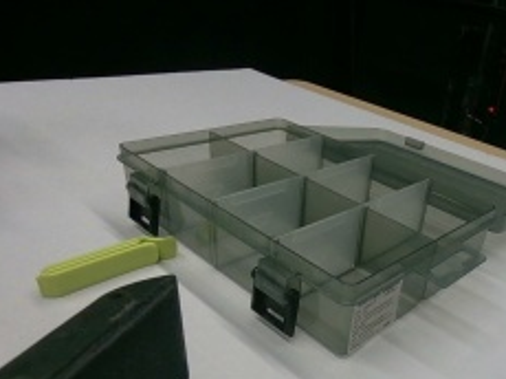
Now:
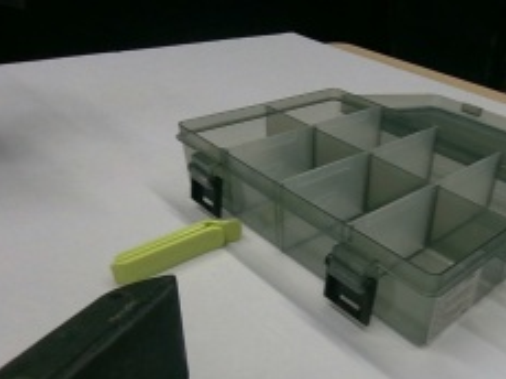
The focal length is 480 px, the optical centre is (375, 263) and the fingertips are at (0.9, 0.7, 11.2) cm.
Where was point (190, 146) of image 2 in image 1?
[129, 166]
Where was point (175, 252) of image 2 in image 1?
[107, 267]
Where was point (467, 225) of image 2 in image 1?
[398, 248]
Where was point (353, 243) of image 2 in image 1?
[278, 257]
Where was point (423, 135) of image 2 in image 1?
[360, 162]
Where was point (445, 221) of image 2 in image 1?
[375, 242]
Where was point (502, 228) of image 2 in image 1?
[422, 245]
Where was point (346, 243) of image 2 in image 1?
[272, 257]
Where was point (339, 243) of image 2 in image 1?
[265, 257]
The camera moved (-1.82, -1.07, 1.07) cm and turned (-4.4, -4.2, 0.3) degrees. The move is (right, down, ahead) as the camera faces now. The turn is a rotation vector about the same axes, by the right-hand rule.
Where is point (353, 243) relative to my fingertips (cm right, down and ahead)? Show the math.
Match in image 1: (278, 257)
Lens distortion: small
Without the rotation = (278, 257) rotated by (4.4, 4.2, -0.3) degrees = (314, 221)
Shift in x = 314 - 353 = -39 px
Pixels from centre = 314 - 375 = -61 px
Depth = (focal length × move right - pixels from centre × move ahead) / shift = (480 × (-1.82) - (-61) × 1.07) / (-39) = (-873.6 - (-65.27)) / (-39) = -808.33 / (-39) = 20.7 cm
Right of the camera = (x - centre x) × depth / focal length = (353 - 375) × 20.7 / 480 = -0.9 cm
Down from the camera = (y - centre y) × depth / focal length = (243 - 263) × 20.7 / 480 = -0.9 cm
Offset = (right, down, depth) - fingertips = (-0.9, -0.9, 20.7) - (0.9, 0.7, 11.2) = (-1.8, -1.6, 9.5) cm
Between the fingers? no
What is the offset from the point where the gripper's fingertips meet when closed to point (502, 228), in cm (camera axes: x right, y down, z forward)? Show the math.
Match in image 1: (422, 245)
Lens distortion: small
Without the rotation = (422, 245) rotated by (4.4, 4.2, -0.3) degrees = (458, 207)
Shift in x = 458 - 502 = -44 px
Pixels from centre = 458 - 375 = 83 px
Depth = (focal length × move right - pixels from centre × move ahead) / shift = (480 × (-1.82) - 83 × 1.07) / (-44) = (-873.6 - 88.81) / (-44) = -962.41 / (-44) = 21.9 cm
Right of the camera = (x - centre x) × depth / focal length = (502 - 375) × 21.9 / 480 = 5.8 cm
Down from the camera = (y - centre y) × depth / focal length = (228 - 263) × 21.9 / 480 = -1.6 cm
Offset = (right, down, depth) - fingertips = (5.8, -1.6, 21.9) - (0.9, 0.7, 11.2) = (4.9, -2.3, 10.7) cm
Between the fingers? no
